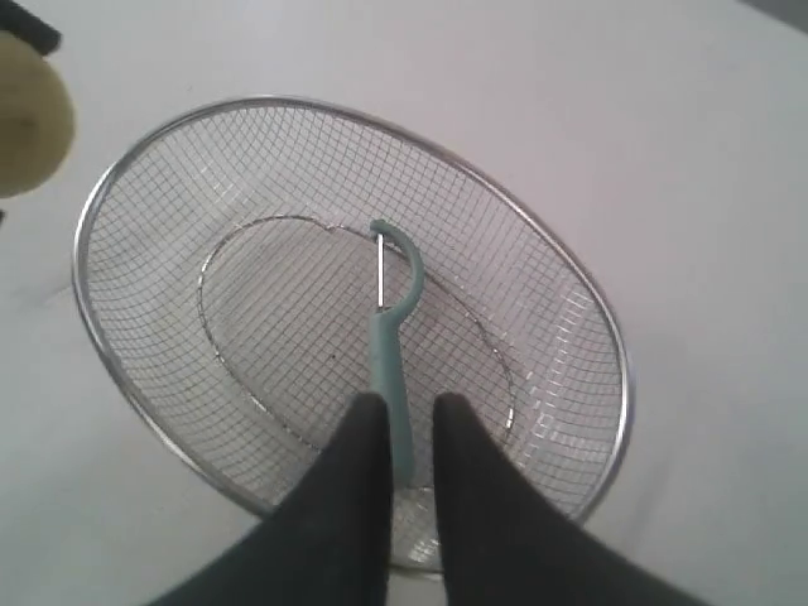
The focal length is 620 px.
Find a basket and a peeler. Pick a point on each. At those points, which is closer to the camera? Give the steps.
Basket: at (619, 366), depth ~ 31.2 cm
Peeler: at (388, 342), depth ~ 36.3 cm
Comparison: 31.2 < 36.3
Answer: basket
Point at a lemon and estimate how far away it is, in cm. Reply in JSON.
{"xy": [25, 114], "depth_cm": 18.9}
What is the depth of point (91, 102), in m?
0.447
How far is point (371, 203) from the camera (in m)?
0.408
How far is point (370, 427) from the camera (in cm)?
10.2
